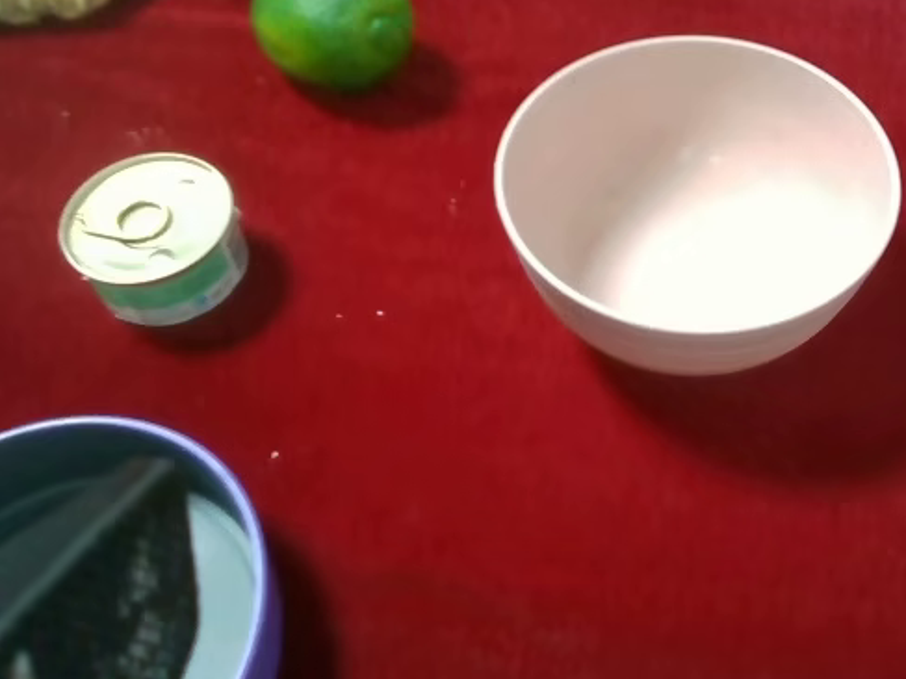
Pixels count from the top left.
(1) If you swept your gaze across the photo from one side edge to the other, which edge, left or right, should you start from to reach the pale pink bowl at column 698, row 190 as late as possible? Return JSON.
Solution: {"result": "left"}
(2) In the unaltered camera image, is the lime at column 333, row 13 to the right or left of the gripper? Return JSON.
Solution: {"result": "left"}
